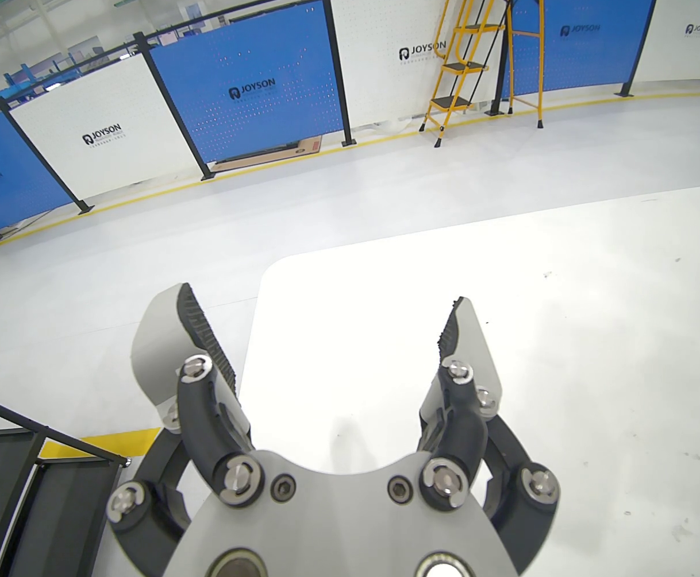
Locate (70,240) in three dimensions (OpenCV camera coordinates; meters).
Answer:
(-2.507, -0.441, 2.257)

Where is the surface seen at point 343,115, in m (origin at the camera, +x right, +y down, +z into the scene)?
(-0.058, -1.531, 2.430)

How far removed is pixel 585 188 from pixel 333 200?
61.08 inches

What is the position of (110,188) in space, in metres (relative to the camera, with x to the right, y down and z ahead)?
(-2.280, -0.965, 2.459)

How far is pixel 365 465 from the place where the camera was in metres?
0.229

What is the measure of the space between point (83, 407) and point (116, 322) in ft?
1.590

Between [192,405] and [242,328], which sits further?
[242,328]

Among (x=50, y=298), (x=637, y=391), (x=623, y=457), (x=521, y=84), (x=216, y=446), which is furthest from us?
(x=521, y=84)

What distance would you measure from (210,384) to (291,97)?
108.72 inches

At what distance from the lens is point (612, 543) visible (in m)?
0.168

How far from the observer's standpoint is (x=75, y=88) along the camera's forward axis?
189.7cm

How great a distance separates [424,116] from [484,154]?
0.853m

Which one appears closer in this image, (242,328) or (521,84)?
(242,328)

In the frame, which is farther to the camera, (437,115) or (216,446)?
(437,115)

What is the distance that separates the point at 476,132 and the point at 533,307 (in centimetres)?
262.5

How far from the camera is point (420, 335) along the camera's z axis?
12.26 inches

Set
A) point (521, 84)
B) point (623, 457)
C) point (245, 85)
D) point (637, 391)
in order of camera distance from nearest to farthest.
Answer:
point (623, 457), point (637, 391), point (245, 85), point (521, 84)

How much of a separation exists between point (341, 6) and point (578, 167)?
6.554ft

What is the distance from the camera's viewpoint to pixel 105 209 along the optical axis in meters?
2.531

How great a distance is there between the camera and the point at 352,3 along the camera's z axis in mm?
1915

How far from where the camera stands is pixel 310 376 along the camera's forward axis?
29.5 centimetres

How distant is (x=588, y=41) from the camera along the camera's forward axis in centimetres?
223.8

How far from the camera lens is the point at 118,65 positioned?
1.875 meters
